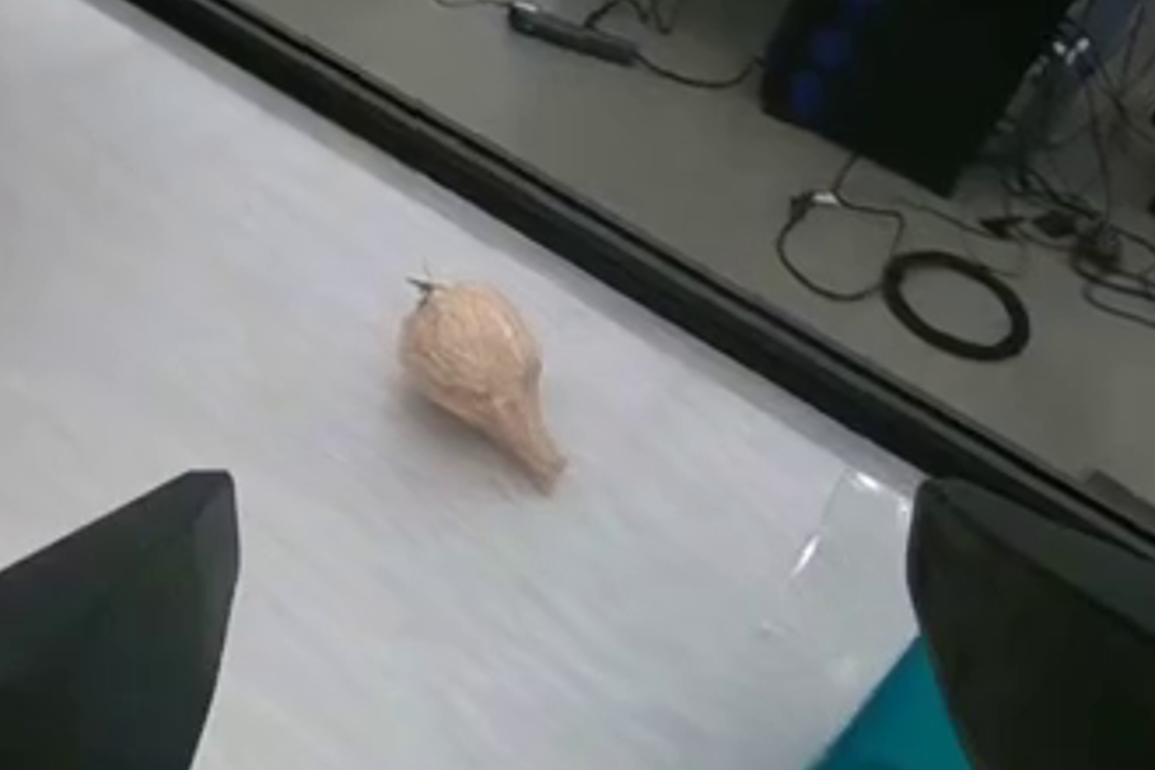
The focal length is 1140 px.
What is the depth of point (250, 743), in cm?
27.8
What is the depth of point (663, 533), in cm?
36.1
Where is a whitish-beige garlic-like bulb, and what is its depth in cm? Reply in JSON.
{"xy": [467, 348], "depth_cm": 35.0}
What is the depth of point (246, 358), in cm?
37.5
